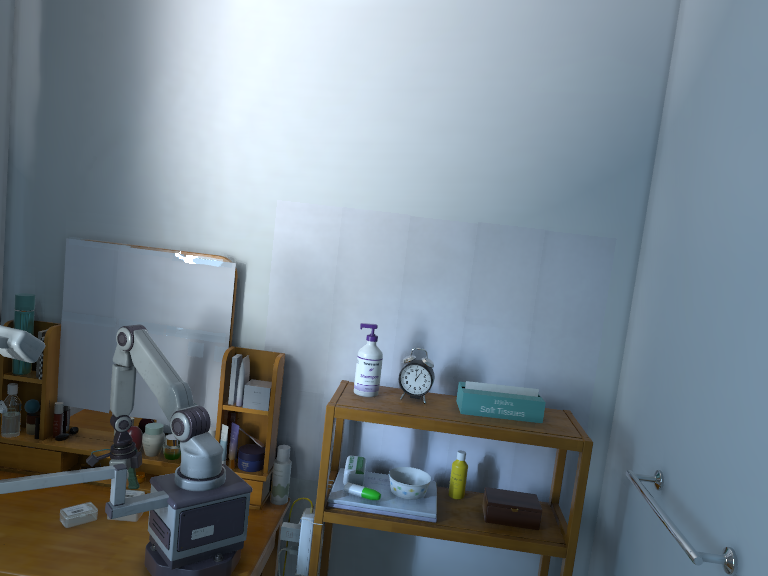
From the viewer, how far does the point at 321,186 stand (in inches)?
72.78

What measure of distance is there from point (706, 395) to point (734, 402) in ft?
0.377

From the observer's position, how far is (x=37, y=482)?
1.256m

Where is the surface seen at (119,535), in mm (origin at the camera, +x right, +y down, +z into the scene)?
(-710, 665, 1621)

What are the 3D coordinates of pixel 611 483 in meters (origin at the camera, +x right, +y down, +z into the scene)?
(0.675, 0.580, 1.790)

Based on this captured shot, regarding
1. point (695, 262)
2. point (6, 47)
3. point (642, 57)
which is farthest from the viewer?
point (6, 47)

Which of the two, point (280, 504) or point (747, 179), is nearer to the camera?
point (747, 179)

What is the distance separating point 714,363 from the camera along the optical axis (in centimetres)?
125.7

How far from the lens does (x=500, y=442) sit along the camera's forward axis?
1883 millimetres

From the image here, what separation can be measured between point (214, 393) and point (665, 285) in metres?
1.350

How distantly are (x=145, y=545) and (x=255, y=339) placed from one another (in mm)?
648

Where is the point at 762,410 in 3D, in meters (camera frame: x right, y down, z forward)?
(0.667, 0.216, 1.064)

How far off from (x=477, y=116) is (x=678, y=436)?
3.351 ft

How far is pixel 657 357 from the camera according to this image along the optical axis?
156.1 centimetres

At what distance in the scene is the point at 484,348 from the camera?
185.7 cm

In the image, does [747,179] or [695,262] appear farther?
[695,262]

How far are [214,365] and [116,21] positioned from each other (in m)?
1.099

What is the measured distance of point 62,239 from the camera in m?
1.936

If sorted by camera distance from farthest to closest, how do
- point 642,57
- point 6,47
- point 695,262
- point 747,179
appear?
1. point 6,47
2. point 642,57
3. point 695,262
4. point 747,179

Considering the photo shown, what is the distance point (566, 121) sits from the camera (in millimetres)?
1769

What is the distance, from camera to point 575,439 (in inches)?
61.39

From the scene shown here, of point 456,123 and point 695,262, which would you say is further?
point 456,123

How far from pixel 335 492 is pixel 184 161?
3.600 feet
